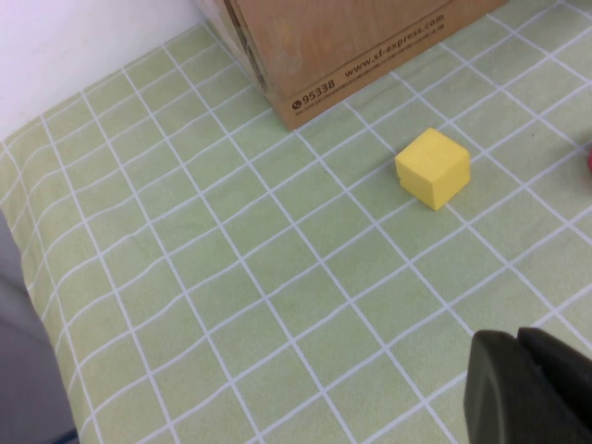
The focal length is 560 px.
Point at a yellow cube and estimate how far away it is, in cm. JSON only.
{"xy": [432, 167], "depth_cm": 38.1}
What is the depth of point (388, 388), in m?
0.35
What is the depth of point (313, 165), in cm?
45.6
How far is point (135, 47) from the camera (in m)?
0.59
